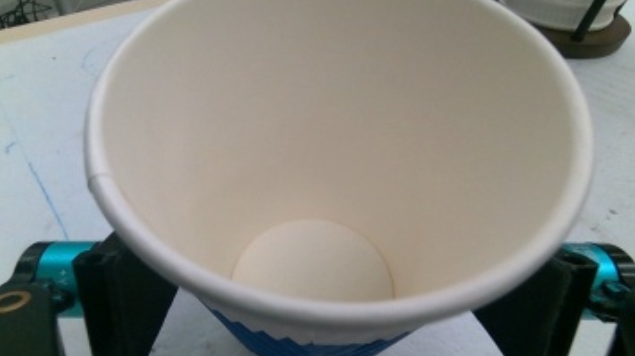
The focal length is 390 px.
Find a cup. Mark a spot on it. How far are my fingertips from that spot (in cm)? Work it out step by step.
Where the fingertips would meet: at (312, 234), depth ≈ 11.4 cm
Cup: at (330, 174), depth ≈ 11.5 cm
Forward = object depth − fingertip depth = 11.5 − 11.4 = 0.1 cm
Right of the fingertips ≈ 0.5 cm
Down from the fingertips ≈ -1.8 cm
Total distance = √(forward² + right² + down²) = √(0.1² + 0.5² + (-1.8)²) = 1.9 cm
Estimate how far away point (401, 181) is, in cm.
9.9
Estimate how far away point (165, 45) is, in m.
0.081
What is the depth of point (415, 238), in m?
0.100
